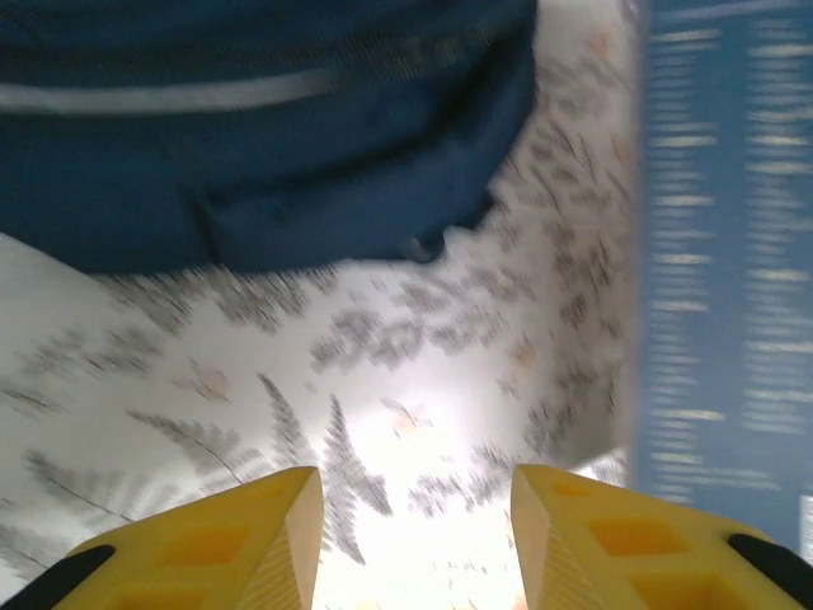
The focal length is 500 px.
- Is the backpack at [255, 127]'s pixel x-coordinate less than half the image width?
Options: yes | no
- yes
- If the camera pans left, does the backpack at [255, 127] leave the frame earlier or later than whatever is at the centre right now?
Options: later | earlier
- later
